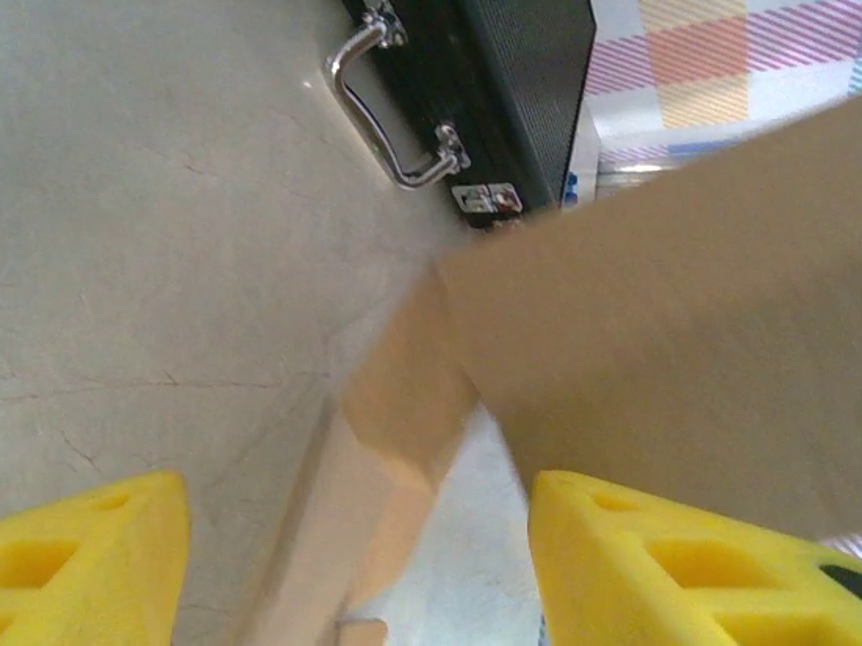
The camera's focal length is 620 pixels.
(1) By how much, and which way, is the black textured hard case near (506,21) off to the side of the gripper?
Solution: That's 3.1 inches right.
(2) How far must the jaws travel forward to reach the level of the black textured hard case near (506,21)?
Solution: About 10.8 inches.
